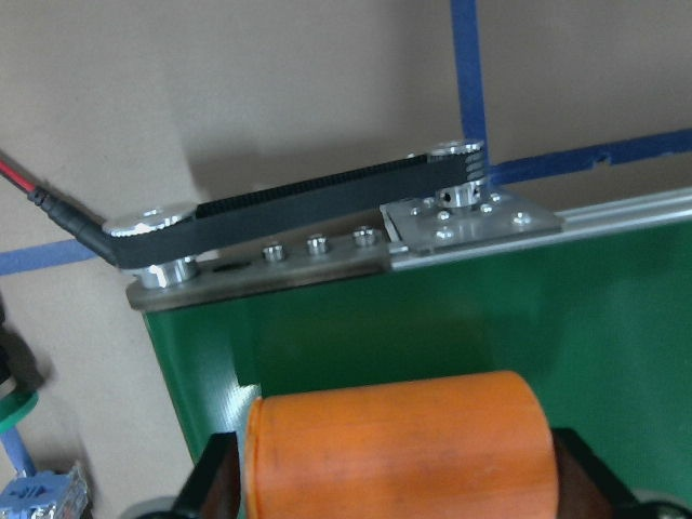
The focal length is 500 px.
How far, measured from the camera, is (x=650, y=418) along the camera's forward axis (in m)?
0.176

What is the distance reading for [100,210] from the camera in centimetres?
21.1

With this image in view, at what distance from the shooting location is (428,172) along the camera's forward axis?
0.554ft

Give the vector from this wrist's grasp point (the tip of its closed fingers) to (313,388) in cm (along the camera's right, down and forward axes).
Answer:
(-2.4, -1.6, 0.3)

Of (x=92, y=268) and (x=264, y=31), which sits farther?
(x=92, y=268)

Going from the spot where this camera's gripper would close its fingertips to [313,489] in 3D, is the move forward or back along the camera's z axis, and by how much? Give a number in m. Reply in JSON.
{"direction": "back", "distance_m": 0.030}

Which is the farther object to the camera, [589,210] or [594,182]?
[594,182]

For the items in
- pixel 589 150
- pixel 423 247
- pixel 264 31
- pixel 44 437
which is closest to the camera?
pixel 423 247

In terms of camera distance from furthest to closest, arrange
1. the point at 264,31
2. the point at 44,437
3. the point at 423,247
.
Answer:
the point at 44,437 → the point at 264,31 → the point at 423,247

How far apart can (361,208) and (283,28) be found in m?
0.084

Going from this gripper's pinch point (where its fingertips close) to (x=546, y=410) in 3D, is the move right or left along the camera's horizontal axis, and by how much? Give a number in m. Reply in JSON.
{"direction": "right", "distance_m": 0.055}

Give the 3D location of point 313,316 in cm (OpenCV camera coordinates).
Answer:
(-1.1, 1.7, 15.5)

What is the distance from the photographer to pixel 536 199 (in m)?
0.221

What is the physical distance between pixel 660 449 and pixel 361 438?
120mm

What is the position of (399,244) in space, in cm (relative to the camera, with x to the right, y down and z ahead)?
(1.6, -0.5, 15.9)

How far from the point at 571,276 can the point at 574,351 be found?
27 millimetres

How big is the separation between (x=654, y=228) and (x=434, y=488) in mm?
102

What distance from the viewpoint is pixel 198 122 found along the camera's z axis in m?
0.202

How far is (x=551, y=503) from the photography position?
0.434 ft

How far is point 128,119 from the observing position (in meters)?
0.200

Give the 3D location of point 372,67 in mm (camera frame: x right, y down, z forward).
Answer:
(9, -77, 199)

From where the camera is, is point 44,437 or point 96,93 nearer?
point 96,93

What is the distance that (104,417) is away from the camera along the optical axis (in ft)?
0.804

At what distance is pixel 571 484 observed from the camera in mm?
127

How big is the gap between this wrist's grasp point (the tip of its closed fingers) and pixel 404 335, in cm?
3.4

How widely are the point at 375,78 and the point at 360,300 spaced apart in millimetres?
97

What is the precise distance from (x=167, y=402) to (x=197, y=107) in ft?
0.460
